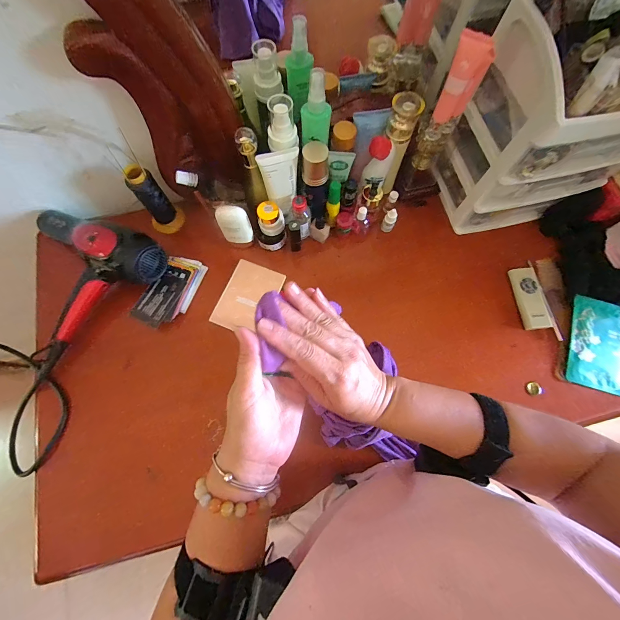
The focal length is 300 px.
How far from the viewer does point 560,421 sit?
285 mm

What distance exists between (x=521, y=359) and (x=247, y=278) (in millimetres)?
473

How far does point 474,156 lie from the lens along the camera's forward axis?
1.566 ft

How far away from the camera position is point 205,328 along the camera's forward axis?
0.521 metres

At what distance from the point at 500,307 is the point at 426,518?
0.415 metres

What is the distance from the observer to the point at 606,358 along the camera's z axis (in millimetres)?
469

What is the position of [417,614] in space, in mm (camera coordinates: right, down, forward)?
(55, 156, 152)

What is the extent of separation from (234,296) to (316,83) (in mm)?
320

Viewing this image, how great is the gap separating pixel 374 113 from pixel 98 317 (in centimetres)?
52.6

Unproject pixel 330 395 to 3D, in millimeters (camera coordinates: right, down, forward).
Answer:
(18, 76, 261)

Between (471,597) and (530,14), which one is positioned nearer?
(471,597)

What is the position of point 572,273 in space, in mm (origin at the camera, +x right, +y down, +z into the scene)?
(459, -63, 519)

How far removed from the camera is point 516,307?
0.501 metres

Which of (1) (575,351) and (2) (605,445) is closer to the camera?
(2) (605,445)

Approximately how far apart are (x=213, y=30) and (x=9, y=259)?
0.705 meters

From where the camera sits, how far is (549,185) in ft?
1.514

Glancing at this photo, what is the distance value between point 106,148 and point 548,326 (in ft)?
2.367

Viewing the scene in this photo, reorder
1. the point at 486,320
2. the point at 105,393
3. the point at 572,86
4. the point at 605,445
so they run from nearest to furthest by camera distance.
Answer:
1. the point at 605,445
2. the point at 572,86
3. the point at 105,393
4. the point at 486,320

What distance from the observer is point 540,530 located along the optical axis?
171mm

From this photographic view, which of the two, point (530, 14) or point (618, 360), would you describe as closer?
point (530, 14)

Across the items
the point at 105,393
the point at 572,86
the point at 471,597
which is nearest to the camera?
the point at 471,597

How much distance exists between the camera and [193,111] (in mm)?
370

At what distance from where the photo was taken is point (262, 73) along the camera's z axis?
42.6cm
